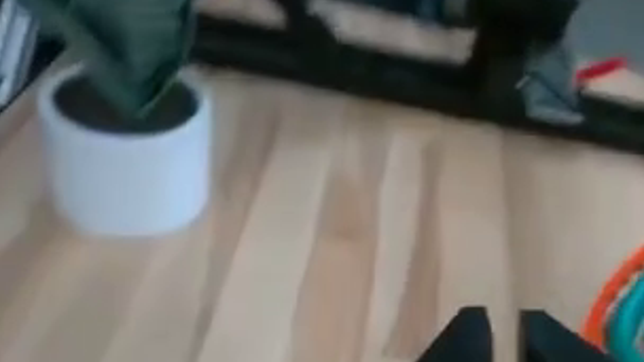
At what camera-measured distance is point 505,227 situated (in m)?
0.49

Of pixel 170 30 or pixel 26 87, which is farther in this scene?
pixel 26 87

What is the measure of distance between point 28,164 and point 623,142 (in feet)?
1.57

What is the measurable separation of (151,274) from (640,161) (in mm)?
428

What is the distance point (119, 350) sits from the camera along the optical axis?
379 mm

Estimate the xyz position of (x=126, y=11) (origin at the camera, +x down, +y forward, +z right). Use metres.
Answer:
(-0.082, 0.367, -0.093)

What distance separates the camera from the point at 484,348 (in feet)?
0.29

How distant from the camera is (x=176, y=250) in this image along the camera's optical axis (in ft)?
1.45

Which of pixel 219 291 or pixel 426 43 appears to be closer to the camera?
pixel 219 291

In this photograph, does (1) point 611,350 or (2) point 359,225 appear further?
(2) point 359,225

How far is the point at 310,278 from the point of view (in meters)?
0.43

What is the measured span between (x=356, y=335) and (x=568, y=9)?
33.1 cm

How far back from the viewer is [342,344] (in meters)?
0.40

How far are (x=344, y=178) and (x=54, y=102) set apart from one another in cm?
19.3

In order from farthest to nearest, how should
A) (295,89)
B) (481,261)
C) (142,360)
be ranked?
(295,89)
(481,261)
(142,360)

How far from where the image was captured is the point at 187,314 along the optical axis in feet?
1.32

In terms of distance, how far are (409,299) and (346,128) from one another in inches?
7.46

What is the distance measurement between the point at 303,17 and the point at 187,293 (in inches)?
11.07

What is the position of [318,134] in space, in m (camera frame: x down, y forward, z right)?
(-0.036, 0.560, 0.000)

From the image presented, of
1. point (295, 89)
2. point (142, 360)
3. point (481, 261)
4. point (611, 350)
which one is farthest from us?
point (295, 89)

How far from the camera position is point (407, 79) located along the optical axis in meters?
0.62

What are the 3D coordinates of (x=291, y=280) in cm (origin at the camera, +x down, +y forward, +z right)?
(6.1, 43.1, -1.7)

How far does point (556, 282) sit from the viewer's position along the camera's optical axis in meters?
0.45
